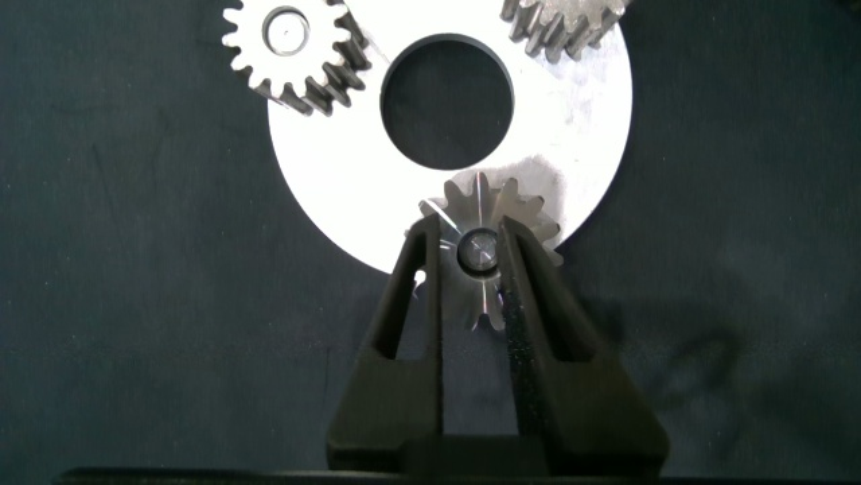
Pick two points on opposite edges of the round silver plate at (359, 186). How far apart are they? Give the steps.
Actual size ~ 13.8 cm
Edge pixels: (272, 136), (626, 136)
Apparent size = 626 - 272 = 354 px
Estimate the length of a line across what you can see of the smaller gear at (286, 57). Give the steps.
Actual size ~ 4.4 cm
Edge pixels: (236, 57), (365, 57)
Apparent size = 365 - 236 = 129 px
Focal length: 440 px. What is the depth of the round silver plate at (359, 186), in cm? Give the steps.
Depth = focal length * actual size / apparent size = 440 * 13.8 / 354 = 17.2 cm
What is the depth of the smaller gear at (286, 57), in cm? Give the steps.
Depth = focal length * actual size / apparent size = 440 * 4.4 / 129 = 15.0 cm
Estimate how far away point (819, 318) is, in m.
0.176
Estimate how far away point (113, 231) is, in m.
0.182
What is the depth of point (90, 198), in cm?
18.1
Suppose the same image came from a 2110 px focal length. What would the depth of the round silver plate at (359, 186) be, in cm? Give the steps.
Depth = focal length * actual size / apparent size = 2110 * 13.8 / 354 = 82.3 cm
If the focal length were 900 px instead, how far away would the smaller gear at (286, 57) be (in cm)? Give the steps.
Depth = focal length * actual size / apparent size = 900 * 4.4 / 129 = 30.7 cm
